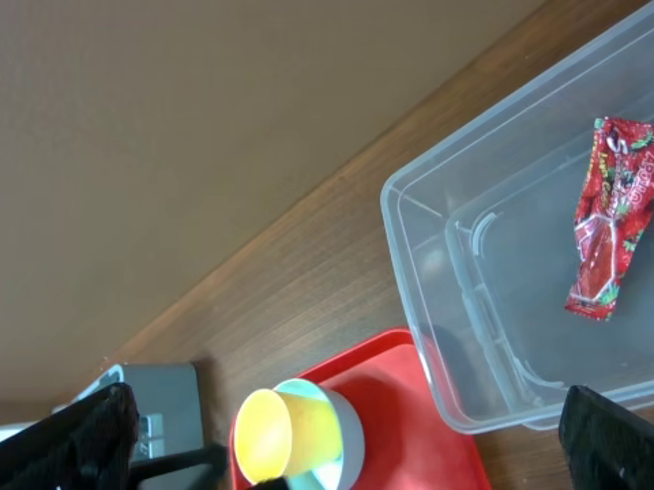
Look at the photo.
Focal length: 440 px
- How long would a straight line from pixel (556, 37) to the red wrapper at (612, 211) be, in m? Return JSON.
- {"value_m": 0.176}
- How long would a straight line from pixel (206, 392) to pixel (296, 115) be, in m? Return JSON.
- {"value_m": 0.390}
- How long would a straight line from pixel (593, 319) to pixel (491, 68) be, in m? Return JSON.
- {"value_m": 0.244}
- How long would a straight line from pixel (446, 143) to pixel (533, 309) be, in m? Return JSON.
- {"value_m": 0.144}
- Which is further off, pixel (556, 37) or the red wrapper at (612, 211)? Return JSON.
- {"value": "pixel (556, 37)"}
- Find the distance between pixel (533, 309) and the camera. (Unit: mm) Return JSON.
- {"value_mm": 330}
